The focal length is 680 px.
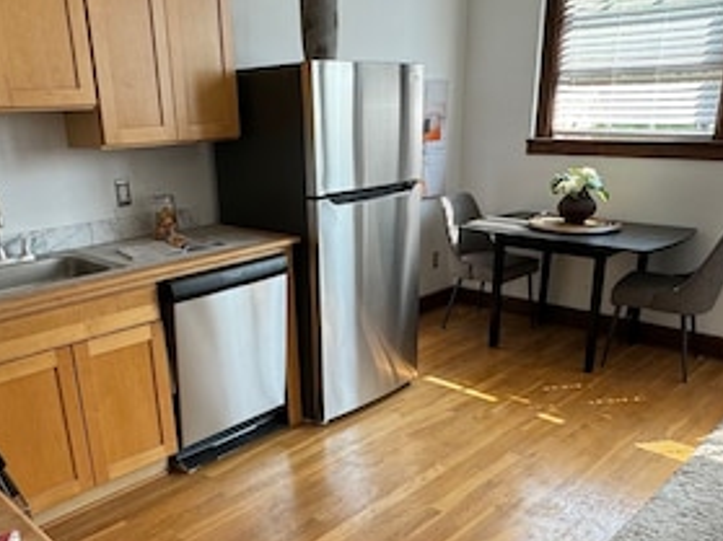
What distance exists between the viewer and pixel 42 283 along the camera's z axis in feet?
8.03

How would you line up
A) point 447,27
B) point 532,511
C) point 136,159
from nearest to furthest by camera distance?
point 532,511, point 136,159, point 447,27

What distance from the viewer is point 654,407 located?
10.8 ft

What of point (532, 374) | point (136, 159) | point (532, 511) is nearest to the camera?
point (532, 511)

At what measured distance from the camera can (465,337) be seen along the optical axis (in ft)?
14.0

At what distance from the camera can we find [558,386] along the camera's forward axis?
11.6 ft

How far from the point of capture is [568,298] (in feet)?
14.6

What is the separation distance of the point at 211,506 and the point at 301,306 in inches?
37.6

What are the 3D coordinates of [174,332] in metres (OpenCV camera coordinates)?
(-0.71, 0.25, 2.52)

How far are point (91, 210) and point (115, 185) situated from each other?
0.15 meters

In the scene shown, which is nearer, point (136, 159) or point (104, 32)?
point (104, 32)

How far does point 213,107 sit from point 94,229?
0.72 meters

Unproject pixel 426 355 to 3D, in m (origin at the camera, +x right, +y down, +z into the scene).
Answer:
(0.36, 0.53, 4.00)

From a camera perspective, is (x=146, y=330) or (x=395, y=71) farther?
(x=395, y=71)

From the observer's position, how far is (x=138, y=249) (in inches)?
108

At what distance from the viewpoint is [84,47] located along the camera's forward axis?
2.45 meters

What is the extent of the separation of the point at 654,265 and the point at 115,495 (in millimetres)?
3145

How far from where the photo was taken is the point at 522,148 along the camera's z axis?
449cm

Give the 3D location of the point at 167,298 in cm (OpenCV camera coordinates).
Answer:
(-73, 12, 248)

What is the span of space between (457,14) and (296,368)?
2.67m

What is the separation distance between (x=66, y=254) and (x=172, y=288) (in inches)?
21.5

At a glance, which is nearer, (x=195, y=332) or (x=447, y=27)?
(x=195, y=332)

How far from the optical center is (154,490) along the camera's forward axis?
2549mm
